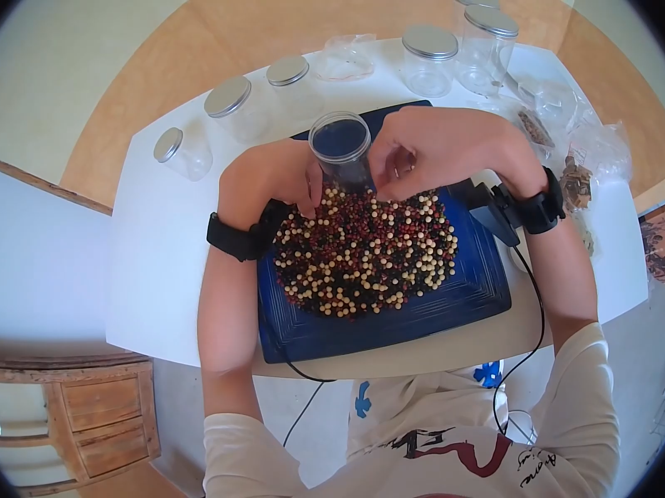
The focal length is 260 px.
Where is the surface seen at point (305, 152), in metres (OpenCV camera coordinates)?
(-0.028, -0.102, 0.256)

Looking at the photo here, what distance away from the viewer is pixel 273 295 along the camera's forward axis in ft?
1.04

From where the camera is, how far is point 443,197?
296mm

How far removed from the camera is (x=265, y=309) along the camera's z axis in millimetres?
313

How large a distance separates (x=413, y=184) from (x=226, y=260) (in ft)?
0.60

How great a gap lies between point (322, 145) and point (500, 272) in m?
0.26

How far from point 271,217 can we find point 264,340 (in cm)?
15.7

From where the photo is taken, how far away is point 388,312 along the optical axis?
287mm

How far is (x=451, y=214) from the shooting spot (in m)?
0.29

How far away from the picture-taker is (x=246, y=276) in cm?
24.5

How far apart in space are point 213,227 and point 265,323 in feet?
0.49

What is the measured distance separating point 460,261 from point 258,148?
10.02 inches

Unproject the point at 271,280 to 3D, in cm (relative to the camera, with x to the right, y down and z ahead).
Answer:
(-7.8, 4.1, 32.2)

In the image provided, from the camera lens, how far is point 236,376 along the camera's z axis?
26.4 centimetres

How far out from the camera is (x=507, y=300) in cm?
24.6

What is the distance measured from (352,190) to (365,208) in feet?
0.10

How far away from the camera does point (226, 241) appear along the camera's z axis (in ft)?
0.71

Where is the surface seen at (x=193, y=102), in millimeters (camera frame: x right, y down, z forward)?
(-353, -378, 503)
